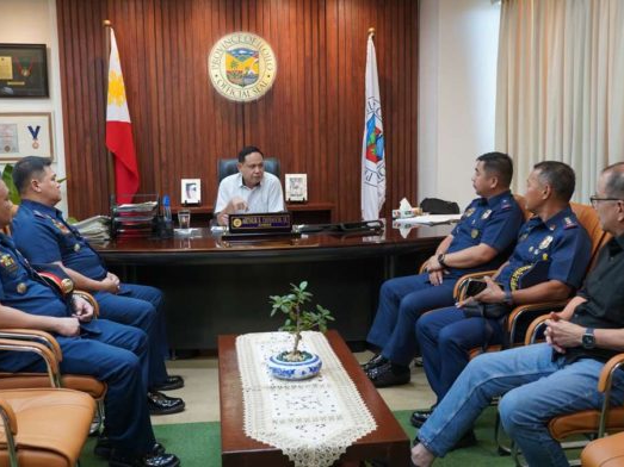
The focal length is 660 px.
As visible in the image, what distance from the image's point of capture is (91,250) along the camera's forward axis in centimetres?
321

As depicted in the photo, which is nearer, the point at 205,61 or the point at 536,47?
the point at 536,47

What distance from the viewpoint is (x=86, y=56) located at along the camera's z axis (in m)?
5.60

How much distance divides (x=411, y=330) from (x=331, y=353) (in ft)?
2.63

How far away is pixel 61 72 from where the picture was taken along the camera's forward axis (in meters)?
5.59

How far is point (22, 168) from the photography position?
2.90m

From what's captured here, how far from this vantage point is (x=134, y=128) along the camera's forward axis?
5711 mm

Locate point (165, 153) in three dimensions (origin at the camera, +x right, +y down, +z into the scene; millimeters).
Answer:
(-1296, -711, 5789)

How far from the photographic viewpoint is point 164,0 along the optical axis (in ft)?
18.6

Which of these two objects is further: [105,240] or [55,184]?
[105,240]

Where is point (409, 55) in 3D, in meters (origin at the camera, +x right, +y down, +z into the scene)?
(0.91, -1.65, 6.06)

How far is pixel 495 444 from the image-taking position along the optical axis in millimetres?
2719

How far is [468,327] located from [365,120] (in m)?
3.43

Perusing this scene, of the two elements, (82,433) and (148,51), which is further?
(148,51)

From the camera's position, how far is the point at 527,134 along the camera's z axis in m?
4.78

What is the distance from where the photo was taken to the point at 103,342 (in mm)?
2674

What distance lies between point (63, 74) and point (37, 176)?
304cm

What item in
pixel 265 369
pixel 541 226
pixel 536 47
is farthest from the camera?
pixel 536 47

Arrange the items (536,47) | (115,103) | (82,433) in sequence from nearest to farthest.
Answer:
(82,433)
(536,47)
(115,103)

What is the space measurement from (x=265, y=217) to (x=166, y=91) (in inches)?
95.1

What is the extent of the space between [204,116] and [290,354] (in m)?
3.84

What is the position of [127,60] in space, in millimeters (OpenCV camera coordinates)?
(-1593, -1495, 5649)

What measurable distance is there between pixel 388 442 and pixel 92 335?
142cm
